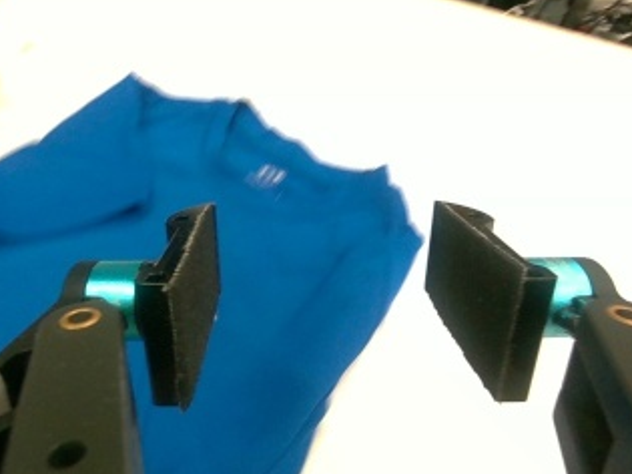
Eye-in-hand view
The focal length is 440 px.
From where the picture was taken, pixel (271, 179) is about 266 mm away.
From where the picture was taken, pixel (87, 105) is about 302 mm away.
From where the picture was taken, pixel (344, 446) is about 176 mm away.
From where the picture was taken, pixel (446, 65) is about 360 mm away.
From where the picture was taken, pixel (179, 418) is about 179 mm away.
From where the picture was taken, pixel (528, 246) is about 241 mm away.
